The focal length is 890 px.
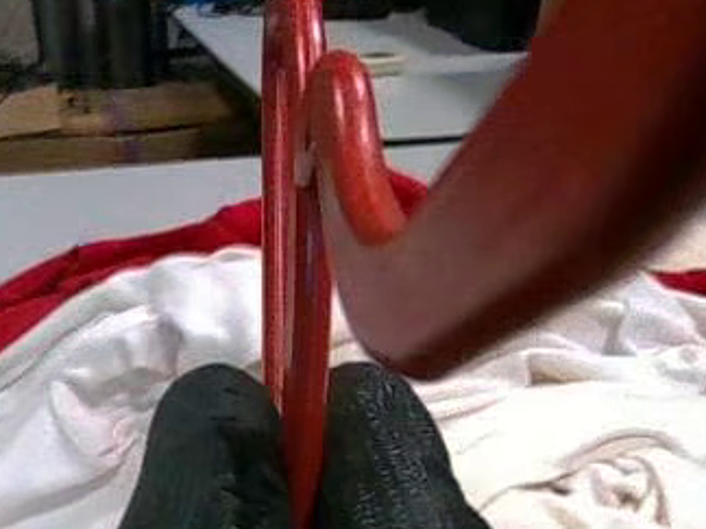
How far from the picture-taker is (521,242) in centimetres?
5.2

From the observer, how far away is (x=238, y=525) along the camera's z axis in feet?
0.20

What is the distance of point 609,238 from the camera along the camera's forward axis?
0.05m

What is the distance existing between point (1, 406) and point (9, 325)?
4.6 centimetres

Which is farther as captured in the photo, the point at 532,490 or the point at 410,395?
the point at 532,490

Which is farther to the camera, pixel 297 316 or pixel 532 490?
pixel 532 490

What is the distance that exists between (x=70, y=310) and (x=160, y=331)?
0.04 metres

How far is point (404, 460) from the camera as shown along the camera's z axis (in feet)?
0.24

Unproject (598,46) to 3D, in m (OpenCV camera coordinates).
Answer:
(0.013, -0.011, 0.050)

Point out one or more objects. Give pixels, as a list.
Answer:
- hanger (284,197)

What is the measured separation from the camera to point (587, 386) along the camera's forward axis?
0.28 meters

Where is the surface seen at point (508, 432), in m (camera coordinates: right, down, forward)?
(0.043, 0.048, 0.257)

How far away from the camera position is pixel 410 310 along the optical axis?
6.1cm

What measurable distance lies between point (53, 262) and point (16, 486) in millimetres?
157

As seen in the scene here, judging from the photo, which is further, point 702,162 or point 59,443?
point 59,443

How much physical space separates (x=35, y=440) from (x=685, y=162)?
0.812 ft

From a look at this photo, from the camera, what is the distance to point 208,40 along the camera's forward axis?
118.8 centimetres

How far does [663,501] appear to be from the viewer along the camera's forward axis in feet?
0.80
